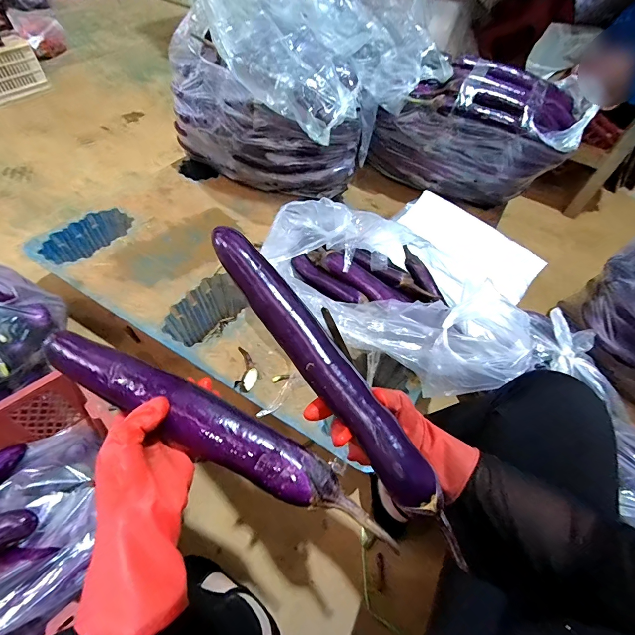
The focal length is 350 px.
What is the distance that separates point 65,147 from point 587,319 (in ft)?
5.93

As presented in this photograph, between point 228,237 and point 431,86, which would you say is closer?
point 228,237

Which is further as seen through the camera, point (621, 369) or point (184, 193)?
point (184, 193)

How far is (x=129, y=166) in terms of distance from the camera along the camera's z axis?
4.301ft

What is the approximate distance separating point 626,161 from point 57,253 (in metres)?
1.88

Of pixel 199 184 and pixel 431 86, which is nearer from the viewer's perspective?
pixel 431 86

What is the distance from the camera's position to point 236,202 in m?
1.03

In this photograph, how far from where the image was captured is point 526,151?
0.89 meters

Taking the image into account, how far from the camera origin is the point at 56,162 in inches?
50.42

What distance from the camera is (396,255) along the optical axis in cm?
81.2

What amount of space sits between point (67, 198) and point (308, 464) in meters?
1.30

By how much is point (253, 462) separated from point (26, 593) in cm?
35.1

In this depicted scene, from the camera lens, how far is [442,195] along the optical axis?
1.06m

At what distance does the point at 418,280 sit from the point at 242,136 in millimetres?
575

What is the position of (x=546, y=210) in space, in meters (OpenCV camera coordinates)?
(0.874, -0.409, 1.350)

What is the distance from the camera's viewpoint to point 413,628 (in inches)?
23.86

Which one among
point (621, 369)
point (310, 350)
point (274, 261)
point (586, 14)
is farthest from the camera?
point (586, 14)

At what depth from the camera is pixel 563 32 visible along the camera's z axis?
1.14m

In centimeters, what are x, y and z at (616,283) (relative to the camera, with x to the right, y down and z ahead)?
(71.6, -8.3, 84.9)

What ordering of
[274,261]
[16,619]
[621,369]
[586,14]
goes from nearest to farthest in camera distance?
[16,619], [274,261], [621,369], [586,14]

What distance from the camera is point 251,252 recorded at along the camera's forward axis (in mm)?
377

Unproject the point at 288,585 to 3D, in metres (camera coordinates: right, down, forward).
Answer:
(-0.051, 0.474, 0.626)

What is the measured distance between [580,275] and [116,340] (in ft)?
5.27
